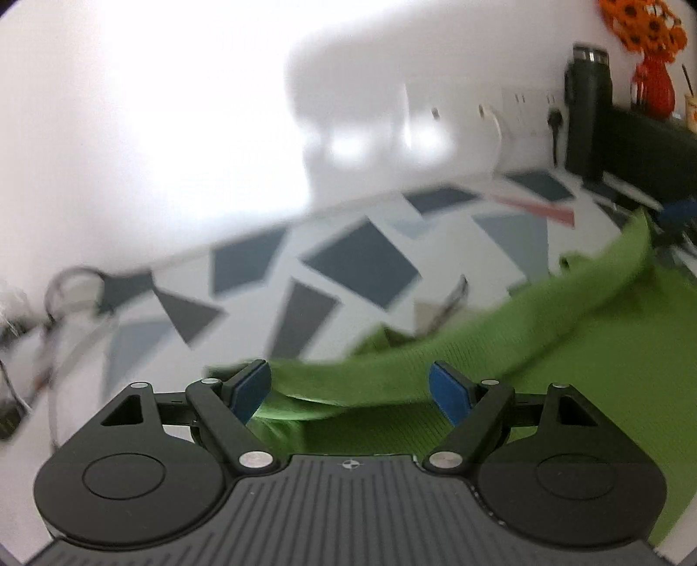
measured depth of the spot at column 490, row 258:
30.4 cm
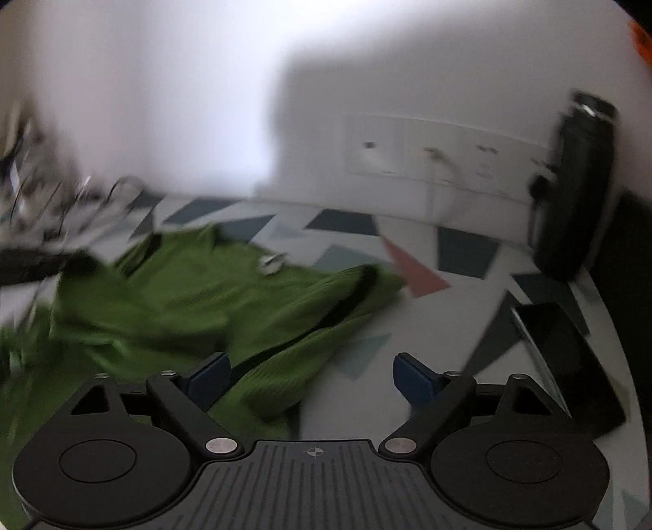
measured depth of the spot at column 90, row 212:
59.1 cm
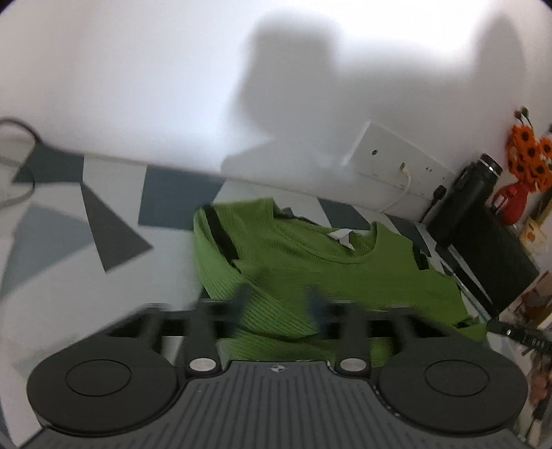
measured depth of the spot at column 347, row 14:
23.9 cm
